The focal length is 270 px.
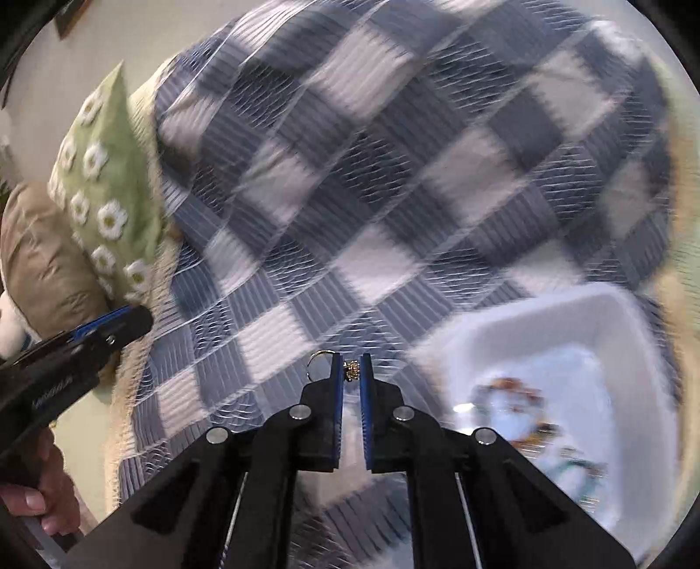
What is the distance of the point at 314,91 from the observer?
7.93 inches

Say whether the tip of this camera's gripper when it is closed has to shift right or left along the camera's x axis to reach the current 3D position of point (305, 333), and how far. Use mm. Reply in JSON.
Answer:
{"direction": "left", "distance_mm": 48}

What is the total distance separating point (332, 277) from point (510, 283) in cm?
21.0

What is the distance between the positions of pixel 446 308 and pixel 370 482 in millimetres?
185

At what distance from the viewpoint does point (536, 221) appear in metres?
0.221

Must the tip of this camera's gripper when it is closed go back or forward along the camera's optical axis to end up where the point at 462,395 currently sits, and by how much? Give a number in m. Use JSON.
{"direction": "forward", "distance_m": 0.028}

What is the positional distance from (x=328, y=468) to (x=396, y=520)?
183 mm

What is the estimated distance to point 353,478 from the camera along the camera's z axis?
19.5 centimetres

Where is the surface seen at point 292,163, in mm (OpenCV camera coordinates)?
(-58, -134, 254)

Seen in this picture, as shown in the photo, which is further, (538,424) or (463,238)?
(463,238)

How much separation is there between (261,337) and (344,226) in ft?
0.524

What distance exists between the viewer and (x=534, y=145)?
17.9 centimetres

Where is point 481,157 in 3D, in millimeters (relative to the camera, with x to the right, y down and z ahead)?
(125, -124, 206)

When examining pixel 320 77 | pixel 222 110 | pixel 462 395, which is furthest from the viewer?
pixel 222 110

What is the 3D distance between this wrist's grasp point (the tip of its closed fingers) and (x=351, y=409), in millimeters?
128

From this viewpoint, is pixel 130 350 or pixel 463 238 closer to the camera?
pixel 463 238

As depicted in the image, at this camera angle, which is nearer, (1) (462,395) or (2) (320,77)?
(1) (462,395)

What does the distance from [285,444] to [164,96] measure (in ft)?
1.284

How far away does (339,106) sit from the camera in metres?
0.206

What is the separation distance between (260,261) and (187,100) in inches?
9.38

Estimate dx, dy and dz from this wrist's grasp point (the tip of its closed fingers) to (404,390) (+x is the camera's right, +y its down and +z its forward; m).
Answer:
(0.051, 0.054, 0.104)

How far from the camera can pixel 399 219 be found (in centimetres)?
27.3

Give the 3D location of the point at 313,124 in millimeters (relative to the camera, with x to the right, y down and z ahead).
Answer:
(-33, -161, 224)

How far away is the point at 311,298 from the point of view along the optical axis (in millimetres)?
317

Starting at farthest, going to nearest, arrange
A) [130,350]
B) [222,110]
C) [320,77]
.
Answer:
1. [130,350]
2. [222,110]
3. [320,77]

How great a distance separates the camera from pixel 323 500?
18.6cm

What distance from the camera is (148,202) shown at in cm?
28.2
